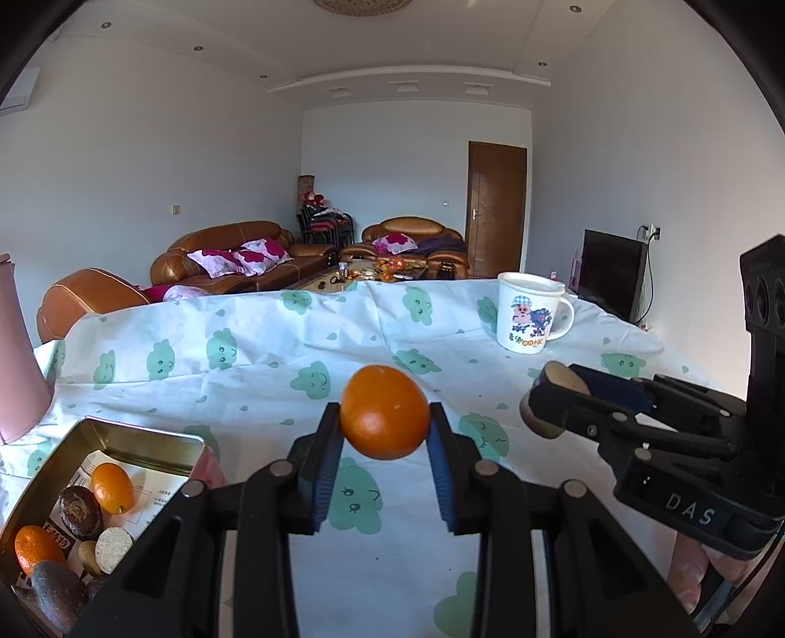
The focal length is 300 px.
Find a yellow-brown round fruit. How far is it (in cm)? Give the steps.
Location: (385, 415)
Endpoints: (340, 412), (429, 412)
Size in pixels = 429 - 340 = 89 px
Physical size ≈ 3.2 cm
Distance = focal length * physical size / size in pixels = 300 * 3.2 / 89 = 10.8 cm
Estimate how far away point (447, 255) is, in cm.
332.7
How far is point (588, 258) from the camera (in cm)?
166.1
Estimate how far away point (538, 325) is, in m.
0.361
